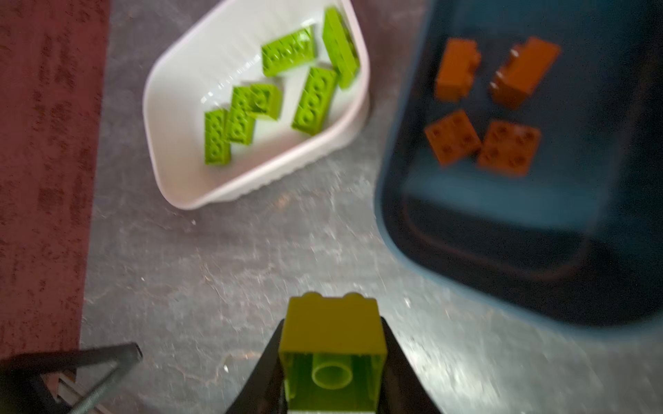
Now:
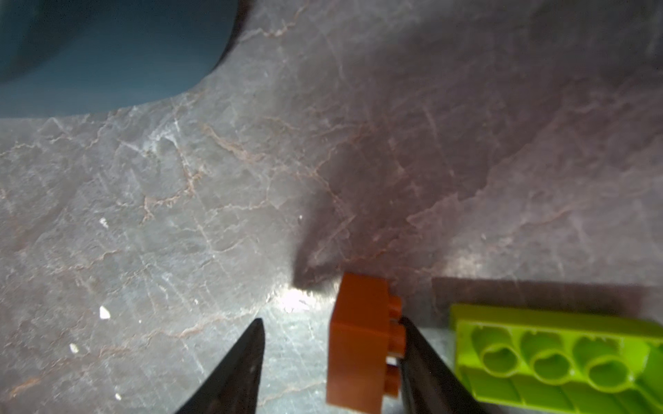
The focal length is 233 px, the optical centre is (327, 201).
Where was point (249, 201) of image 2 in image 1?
[527, 345]
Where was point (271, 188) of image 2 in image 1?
[549, 346]
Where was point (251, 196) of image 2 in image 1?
[531, 343]
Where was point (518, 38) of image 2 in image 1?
out of view
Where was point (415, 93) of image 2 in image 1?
out of view
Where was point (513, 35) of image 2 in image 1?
out of view
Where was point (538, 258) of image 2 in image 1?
out of view
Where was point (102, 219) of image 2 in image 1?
[407, 300]
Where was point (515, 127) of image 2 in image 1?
out of view
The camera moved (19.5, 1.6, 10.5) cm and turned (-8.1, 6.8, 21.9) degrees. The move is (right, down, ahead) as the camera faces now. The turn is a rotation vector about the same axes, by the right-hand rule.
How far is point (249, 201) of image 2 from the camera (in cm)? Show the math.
In image 1: (527, 345)
Lens distortion: small, but non-square pixels can throw off triangulation
Depth ≈ 10.7 cm
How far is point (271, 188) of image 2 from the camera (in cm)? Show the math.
In image 1: (549, 346)
Lens distortion: small, but non-square pixels can throw off triangulation
Depth ≈ 10.3 cm
